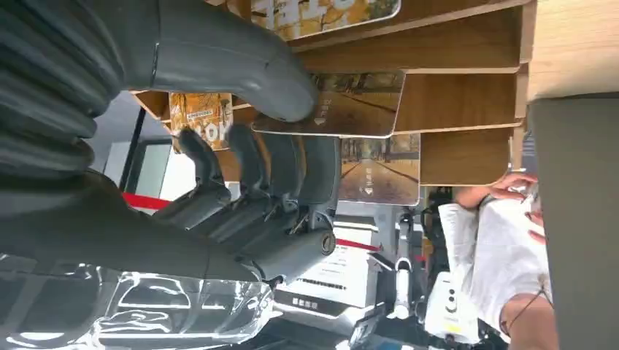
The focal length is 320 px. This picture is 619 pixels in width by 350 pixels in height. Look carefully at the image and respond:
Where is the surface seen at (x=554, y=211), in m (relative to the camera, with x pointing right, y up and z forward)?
(0.199, -0.028, 0.255)

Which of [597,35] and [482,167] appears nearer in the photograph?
[482,167]

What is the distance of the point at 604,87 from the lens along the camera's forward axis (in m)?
0.29

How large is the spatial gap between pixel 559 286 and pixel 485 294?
73.8 centimetres

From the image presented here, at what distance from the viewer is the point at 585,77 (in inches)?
10.93

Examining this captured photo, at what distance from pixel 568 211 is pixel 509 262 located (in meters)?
0.71

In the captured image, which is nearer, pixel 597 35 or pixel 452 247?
pixel 597 35

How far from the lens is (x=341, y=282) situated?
21.642ft

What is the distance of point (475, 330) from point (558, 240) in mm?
1830

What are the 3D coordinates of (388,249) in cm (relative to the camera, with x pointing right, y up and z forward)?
(82.2, -75.1, 330.2)

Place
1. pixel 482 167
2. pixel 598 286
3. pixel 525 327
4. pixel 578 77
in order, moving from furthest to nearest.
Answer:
1. pixel 525 327
2. pixel 578 77
3. pixel 598 286
4. pixel 482 167

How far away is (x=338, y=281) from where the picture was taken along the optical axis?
662.7 cm

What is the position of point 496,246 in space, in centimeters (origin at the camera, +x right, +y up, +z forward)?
(51.7, -19.4, 87.2)

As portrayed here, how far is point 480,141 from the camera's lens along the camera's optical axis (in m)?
0.17

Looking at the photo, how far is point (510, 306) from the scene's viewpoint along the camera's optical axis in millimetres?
801

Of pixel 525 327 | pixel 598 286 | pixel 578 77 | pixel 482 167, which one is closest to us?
pixel 482 167

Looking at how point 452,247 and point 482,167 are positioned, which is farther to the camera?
point 452,247

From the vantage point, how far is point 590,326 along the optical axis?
0.21 m

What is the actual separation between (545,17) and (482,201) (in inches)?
32.12

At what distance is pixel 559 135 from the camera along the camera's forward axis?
0.29 m

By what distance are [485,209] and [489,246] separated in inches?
4.04

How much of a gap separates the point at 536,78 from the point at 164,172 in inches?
119.79

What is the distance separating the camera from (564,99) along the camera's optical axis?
31.2 cm
